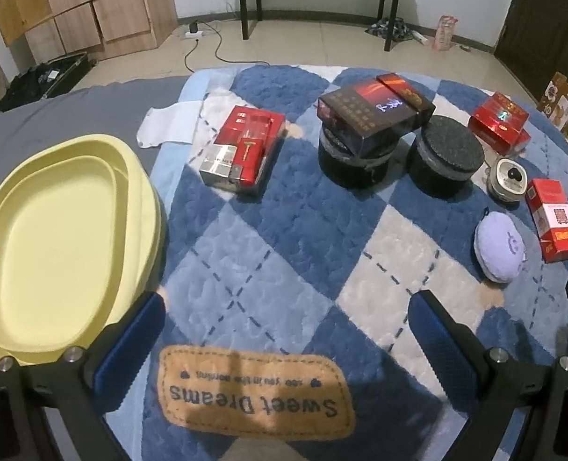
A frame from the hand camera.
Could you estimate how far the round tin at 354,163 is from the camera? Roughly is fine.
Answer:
23 centimetres
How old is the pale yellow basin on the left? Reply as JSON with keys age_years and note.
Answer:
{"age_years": null, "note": "can't tell the age from a photo"}
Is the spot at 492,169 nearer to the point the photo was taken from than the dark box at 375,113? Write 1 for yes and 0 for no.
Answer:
0
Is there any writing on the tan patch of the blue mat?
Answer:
Yes, the tan patch has writing printed on it.
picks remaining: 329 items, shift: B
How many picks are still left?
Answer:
329 items left.
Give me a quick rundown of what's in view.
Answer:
A blue and white diamond-patterned mat is spread out with small red and dark boxes, black round containers and a pale purple oval item on it. A pale yellow basin sits at the left, and blue-padded gripper fingers come in from the bottom corners. Behind is a tiled floor with some furniture legs and a cable.
